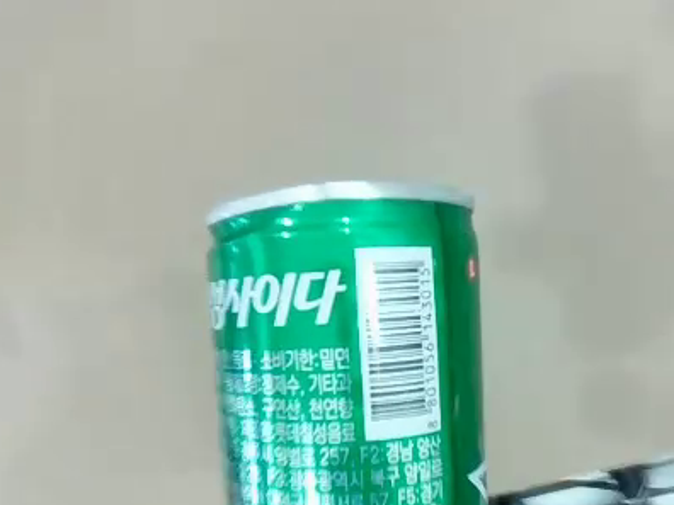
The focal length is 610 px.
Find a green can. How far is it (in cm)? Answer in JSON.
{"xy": [348, 320], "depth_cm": 9.2}
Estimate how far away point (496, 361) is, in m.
0.355
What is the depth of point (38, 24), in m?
0.366
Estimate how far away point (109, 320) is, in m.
0.433
